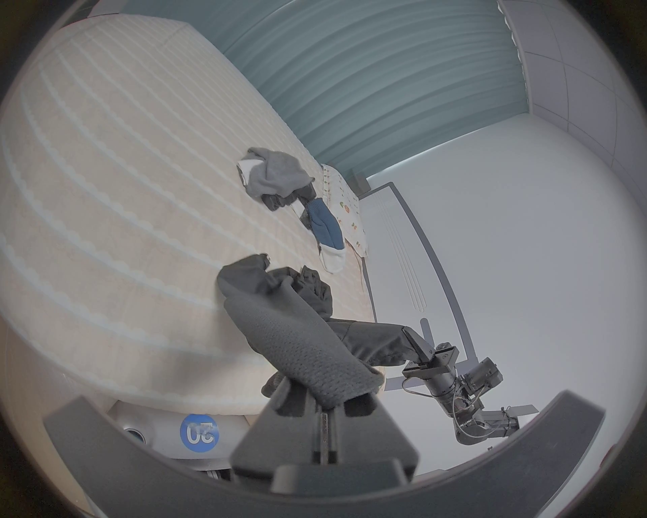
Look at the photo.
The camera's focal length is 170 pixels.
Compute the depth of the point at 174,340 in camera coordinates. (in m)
0.184
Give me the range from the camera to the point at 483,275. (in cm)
68.3
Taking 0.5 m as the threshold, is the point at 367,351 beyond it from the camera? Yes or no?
no
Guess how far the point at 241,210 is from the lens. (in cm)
39.8
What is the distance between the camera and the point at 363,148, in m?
1.485
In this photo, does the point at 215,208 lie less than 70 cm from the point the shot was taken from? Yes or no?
yes
